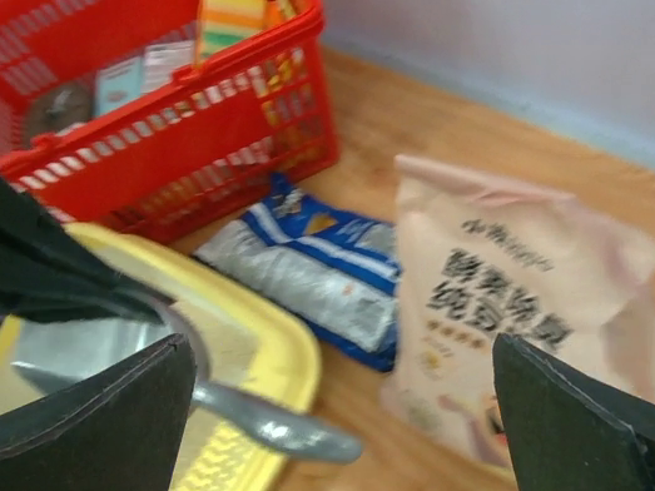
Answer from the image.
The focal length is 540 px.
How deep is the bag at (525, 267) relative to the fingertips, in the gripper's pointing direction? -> 15.4 centimeters.
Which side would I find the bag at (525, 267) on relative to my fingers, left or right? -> Right.
